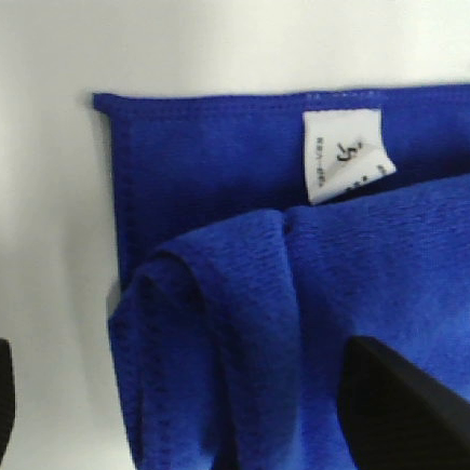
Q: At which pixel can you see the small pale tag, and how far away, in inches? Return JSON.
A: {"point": [341, 157], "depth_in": 6.4}
